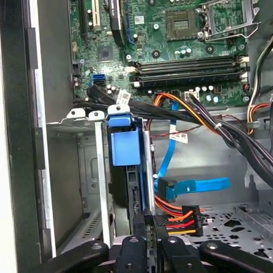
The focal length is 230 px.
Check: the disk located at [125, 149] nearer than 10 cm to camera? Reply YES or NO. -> NO
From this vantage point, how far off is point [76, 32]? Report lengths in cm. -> 32.2 cm
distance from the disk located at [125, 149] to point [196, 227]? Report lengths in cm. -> 8.4 cm
